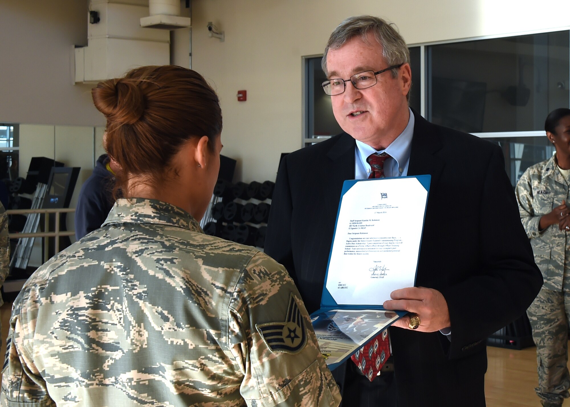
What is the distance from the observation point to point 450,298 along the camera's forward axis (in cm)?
145

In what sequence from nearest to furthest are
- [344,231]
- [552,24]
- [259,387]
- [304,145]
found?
[259,387]
[344,231]
[552,24]
[304,145]

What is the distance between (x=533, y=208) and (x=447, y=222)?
2.98 meters

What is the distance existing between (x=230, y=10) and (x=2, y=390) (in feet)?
25.5

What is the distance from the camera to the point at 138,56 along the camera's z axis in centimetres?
816

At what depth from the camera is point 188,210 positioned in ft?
3.80

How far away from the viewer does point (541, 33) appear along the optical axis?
5.86 m

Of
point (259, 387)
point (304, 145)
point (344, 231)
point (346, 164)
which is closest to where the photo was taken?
point (259, 387)

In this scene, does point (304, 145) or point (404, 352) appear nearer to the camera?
point (404, 352)

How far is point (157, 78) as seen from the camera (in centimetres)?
110

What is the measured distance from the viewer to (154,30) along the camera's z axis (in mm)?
8320

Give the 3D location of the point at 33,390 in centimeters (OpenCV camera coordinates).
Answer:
(-48, 35, 108)

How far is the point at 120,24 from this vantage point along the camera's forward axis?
800 cm

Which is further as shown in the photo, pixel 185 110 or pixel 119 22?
pixel 119 22

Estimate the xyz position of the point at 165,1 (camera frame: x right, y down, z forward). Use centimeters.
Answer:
(-161, -272, 764)

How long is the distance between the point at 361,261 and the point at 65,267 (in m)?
0.70

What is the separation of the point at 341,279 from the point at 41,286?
69cm

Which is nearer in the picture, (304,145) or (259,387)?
(259,387)

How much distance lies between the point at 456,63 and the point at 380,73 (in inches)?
205

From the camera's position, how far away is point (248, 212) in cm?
764

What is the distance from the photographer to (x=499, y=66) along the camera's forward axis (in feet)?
20.2

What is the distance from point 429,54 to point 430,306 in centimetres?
581

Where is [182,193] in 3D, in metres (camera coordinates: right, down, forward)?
(-0.20, -0.02, 1.14)
